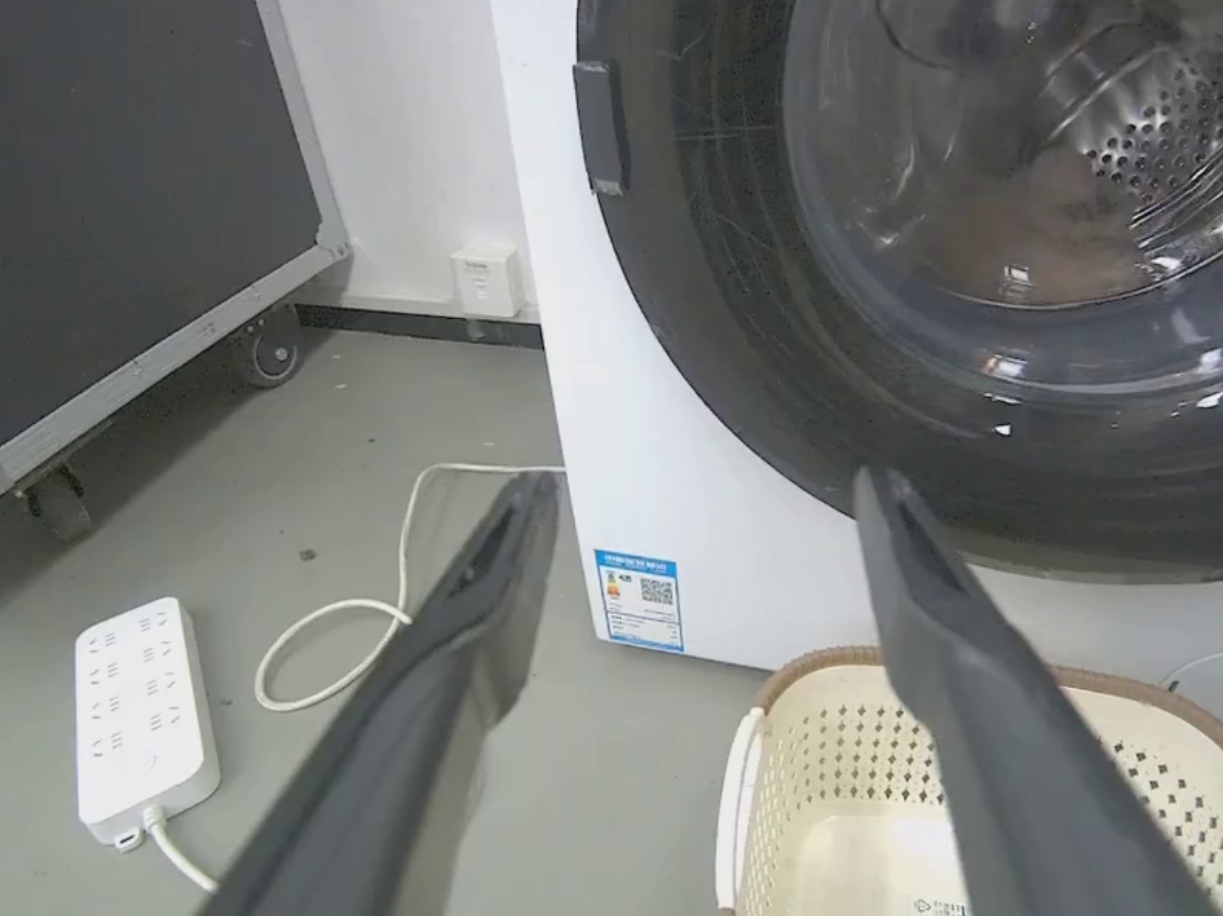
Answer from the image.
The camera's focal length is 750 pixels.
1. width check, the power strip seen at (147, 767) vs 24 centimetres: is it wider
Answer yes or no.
No.
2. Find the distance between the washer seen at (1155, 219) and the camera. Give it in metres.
Roughly 0.403 metres.
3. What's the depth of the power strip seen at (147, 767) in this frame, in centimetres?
Roughly 58.9 centimetres.
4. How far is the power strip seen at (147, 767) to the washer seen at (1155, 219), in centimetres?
Roughly 81.6 centimetres.
